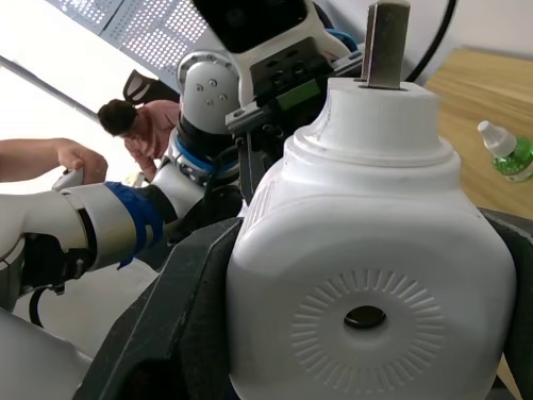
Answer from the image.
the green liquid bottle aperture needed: 3.6 cm
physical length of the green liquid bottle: 7.6 cm
